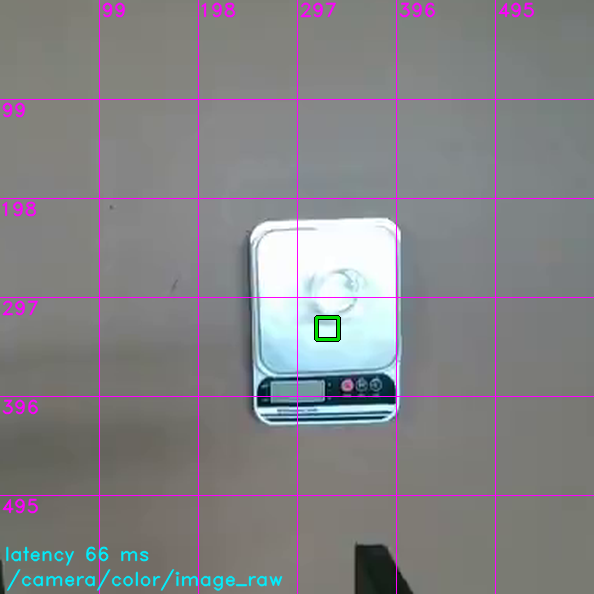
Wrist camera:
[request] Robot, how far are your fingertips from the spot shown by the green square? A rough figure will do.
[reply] 45 cm.
